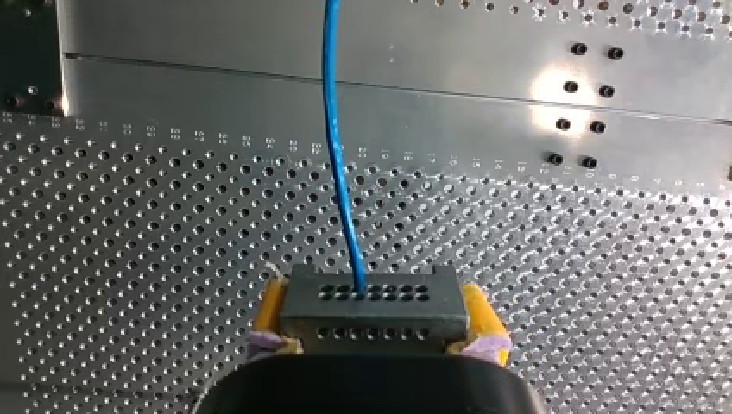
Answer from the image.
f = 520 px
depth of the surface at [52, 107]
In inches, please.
About 16.8 inches

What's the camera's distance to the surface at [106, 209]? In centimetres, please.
About 46.1 centimetres

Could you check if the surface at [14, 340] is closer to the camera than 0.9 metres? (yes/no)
Yes

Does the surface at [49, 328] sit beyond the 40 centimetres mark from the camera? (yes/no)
Yes

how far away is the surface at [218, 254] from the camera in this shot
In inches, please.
About 18.8 inches

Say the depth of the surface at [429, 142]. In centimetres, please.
About 44.6 centimetres

